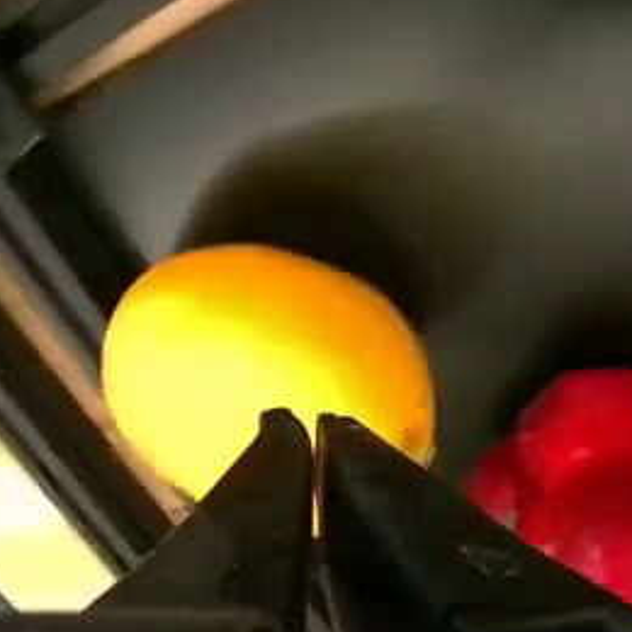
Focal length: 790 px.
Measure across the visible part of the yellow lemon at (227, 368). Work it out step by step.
True size ~ 6.6 cm
Edge pixels: (103, 388), (415, 340)
Size in the image = sqrt((415 - 103)**2 + (388 - 340)**2) = 316 px
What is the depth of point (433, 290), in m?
0.18
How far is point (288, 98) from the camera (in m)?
0.17
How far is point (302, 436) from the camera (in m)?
0.10
